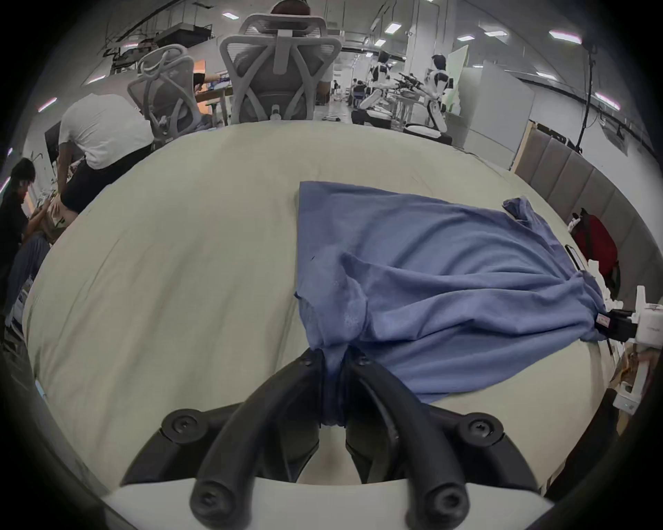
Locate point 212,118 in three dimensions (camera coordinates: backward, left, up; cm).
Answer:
(-105.0, 92.5, 113.8)

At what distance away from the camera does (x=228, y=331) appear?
0.134 metres

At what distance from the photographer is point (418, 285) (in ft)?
0.525

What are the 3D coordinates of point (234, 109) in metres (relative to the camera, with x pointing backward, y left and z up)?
(-0.724, 0.505, 0.807)

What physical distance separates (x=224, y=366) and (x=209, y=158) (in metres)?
0.505

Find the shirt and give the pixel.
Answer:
(430, 280)

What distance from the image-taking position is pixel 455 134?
7.595 ft

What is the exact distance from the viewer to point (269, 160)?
1.207 ft

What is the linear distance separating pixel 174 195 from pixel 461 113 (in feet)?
12.178

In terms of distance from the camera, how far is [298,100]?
0.764 m

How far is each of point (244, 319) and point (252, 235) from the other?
0.101 metres

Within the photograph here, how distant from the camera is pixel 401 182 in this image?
0.334 metres

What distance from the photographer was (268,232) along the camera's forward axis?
0.212 meters

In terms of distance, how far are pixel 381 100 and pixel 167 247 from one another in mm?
4006

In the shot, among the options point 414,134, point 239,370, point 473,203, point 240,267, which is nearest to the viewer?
point 239,370

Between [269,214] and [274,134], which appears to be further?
[274,134]

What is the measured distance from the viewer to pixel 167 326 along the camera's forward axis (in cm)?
12.6

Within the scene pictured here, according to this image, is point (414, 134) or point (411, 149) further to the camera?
point (414, 134)
